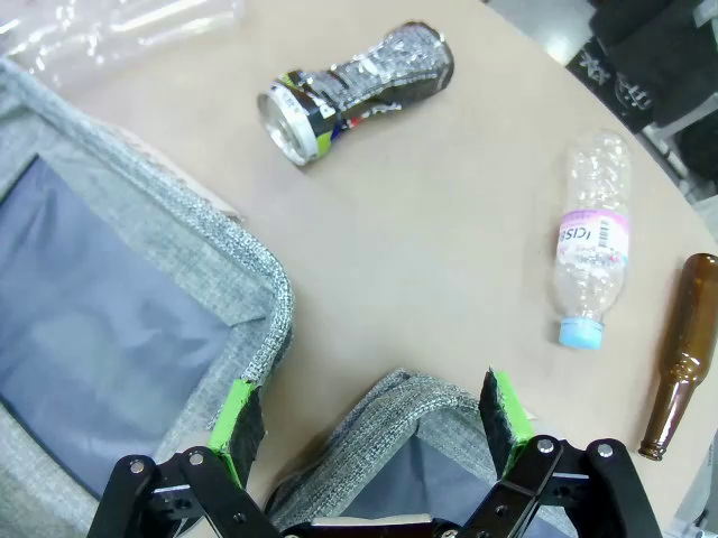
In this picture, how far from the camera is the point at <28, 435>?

Maybe 0.204 metres.

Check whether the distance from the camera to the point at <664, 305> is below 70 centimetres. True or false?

true

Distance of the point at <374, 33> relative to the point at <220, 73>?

Around 0.129 metres.

